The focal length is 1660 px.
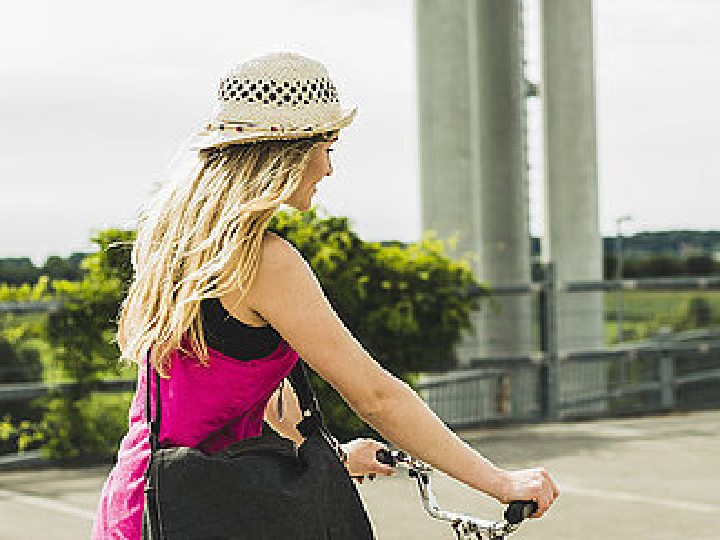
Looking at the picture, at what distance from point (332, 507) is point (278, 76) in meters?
0.77

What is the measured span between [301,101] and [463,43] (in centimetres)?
1797

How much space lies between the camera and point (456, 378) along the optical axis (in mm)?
14617

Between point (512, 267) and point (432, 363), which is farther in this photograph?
point (512, 267)

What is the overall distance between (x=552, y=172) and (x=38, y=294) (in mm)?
11950

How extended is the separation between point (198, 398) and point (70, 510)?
7590mm

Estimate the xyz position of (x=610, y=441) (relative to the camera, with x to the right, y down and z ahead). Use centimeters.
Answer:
(203, 139, 1340)

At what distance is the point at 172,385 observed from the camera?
2916 mm

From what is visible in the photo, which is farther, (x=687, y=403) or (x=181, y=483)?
(x=687, y=403)

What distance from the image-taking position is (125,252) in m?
11.7

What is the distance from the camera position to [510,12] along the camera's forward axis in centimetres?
1933

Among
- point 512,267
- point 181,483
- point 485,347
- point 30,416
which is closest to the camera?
point 181,483

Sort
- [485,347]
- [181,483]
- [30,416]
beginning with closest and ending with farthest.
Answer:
1. [181,483]
2. [30,416]
3. [485,347]

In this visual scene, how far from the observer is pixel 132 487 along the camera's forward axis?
116 inches

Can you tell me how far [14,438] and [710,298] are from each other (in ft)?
24.4

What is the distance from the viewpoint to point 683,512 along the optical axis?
9.52m

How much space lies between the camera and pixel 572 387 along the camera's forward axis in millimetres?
15718

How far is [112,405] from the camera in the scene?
12.6m

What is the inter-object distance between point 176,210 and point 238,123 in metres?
0.19

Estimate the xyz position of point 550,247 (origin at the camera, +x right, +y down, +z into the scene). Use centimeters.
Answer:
(267, -31, 2328)

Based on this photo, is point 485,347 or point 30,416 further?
point 485,347

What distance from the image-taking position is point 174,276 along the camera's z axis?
290cm

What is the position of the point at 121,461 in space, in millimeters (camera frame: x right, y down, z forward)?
(-432, 346, 2996)
